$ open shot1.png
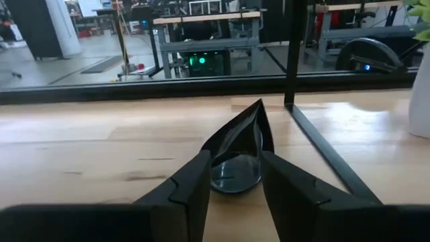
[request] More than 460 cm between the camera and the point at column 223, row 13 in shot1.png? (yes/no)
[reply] No
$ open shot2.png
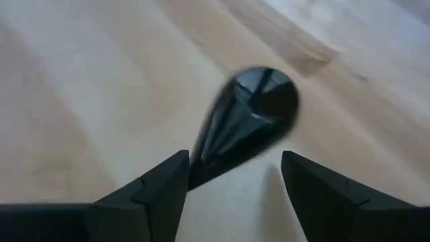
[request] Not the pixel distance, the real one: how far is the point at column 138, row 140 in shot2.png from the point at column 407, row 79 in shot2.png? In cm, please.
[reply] 18 cm
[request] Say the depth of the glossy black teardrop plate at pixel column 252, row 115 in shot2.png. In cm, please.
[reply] 13 cm
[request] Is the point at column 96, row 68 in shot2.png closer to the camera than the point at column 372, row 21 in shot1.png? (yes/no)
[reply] Yes
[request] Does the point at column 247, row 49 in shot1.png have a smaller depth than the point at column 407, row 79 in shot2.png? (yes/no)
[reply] No
